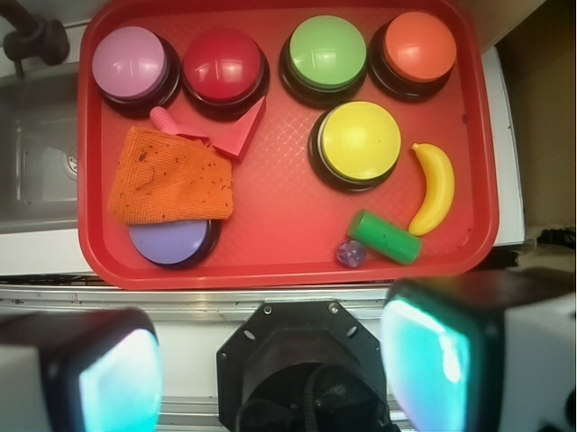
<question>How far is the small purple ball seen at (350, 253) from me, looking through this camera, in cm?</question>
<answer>27.3 cm.</answer>
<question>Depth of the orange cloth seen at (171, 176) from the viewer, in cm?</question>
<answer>Somewhere near 23.9 cm.</answer>
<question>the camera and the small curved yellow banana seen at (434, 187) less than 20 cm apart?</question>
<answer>No</answer>
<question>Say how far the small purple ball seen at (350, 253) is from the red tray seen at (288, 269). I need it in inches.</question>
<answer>Looks like 2.3 in.</answer>
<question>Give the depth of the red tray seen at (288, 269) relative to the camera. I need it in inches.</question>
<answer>Close to 11.2 in.</answer>
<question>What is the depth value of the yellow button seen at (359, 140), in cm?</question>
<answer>Approximately 26.0 cm.</answer>
